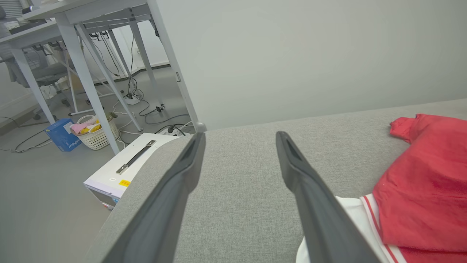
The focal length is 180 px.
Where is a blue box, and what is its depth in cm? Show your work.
Pixel: (65, 140)
Edge pixels: (56, 122), (74, 148)
Apparent size = √((74 − 56)² + (148 − 122)²) = 32 px
Actual size ≈ 21.9 cm
Distance from the camera = focal length × actual size ÷ apparent size = 180 × 21.9 ÷ 32 = 123.2 cm
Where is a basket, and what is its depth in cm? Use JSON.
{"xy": [95, 140], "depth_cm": 114.9}
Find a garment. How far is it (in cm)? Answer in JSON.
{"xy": [420, 188], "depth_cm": 19.9}
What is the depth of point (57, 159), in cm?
121.5
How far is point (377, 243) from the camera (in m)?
0.185
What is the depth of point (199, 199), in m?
0.283
